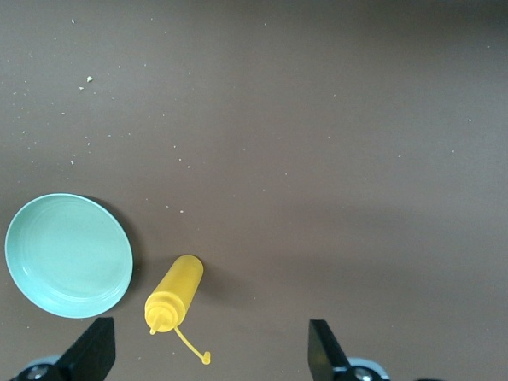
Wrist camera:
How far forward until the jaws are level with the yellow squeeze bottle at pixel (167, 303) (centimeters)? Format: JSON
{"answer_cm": 20.1}

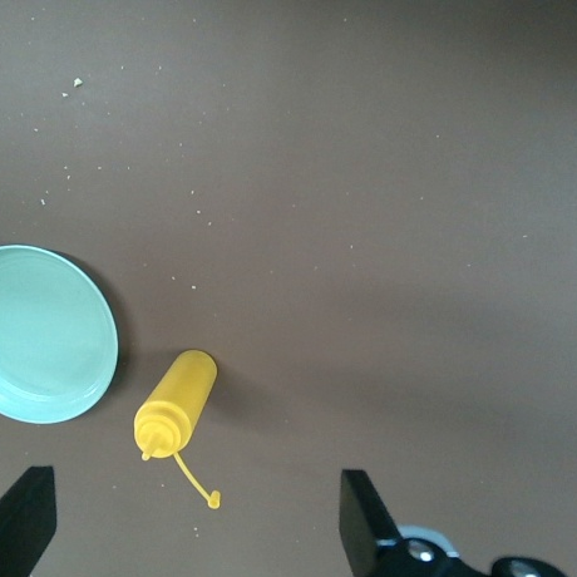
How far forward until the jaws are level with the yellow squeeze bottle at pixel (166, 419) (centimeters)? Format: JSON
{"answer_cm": 21.6}

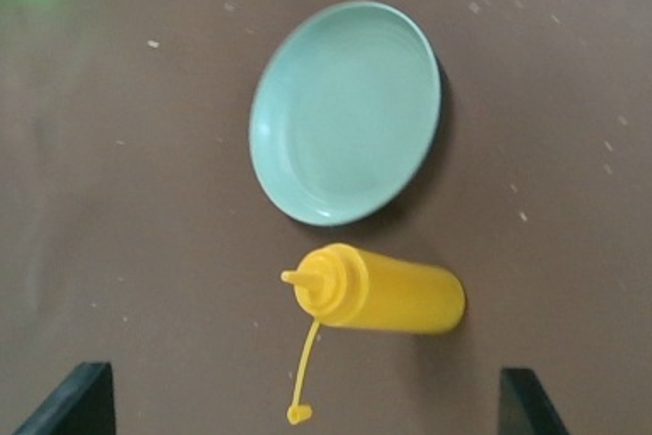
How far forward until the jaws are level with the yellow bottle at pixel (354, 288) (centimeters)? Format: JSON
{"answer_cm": 21.0}

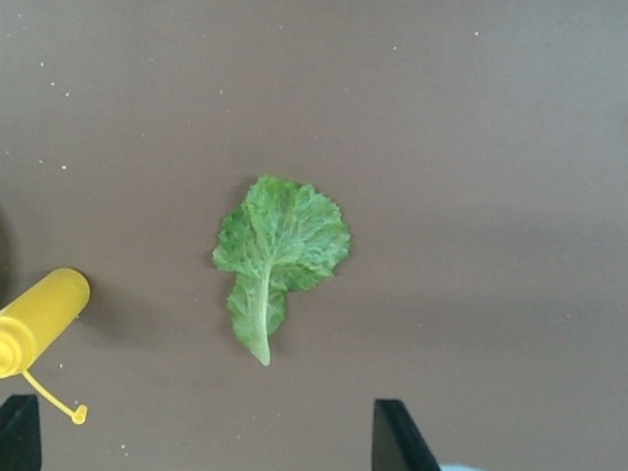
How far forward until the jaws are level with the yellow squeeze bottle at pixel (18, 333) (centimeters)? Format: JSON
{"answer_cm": 24.5}

